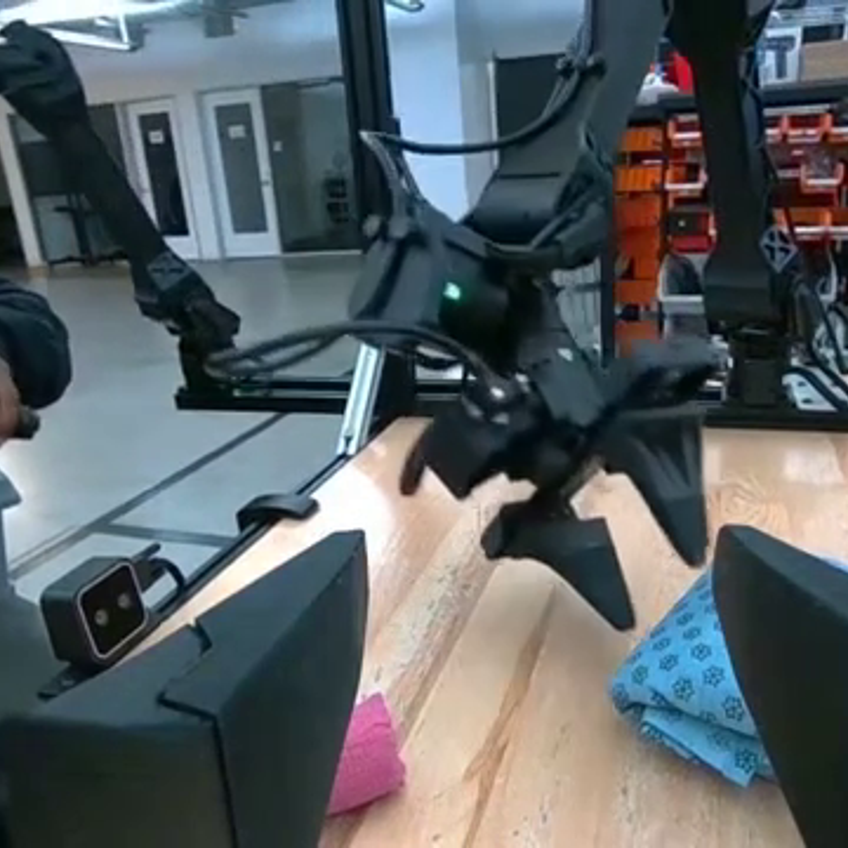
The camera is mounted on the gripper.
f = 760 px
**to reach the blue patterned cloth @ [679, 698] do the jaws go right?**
Yes.

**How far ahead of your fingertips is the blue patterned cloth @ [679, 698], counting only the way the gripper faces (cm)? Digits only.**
16.3

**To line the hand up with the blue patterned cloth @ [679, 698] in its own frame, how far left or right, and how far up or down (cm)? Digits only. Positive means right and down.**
(7.9, 16.3)

